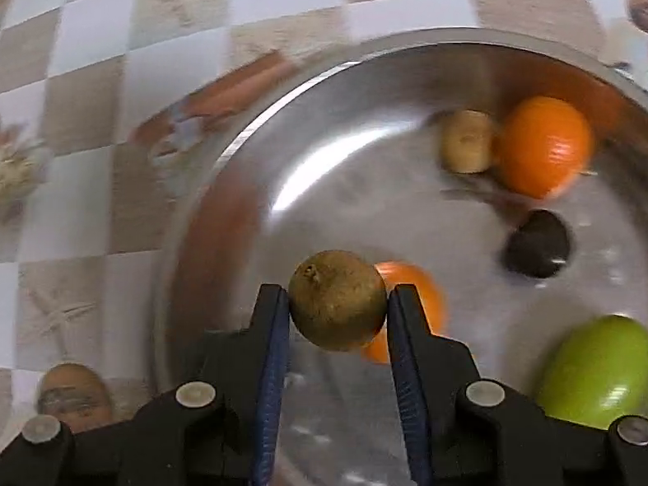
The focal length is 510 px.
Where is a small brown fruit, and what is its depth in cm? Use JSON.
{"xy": [467, 142], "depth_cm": 20.0}
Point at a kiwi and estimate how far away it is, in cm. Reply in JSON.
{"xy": [337, 301], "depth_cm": 11.8}
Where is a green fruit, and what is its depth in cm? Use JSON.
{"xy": [597, 371], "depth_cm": 14.6}
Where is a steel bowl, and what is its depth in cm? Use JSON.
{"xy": [253, 181], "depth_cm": 21.6}
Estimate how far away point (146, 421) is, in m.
0.067
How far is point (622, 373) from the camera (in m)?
0.142
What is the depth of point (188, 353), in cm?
18.8
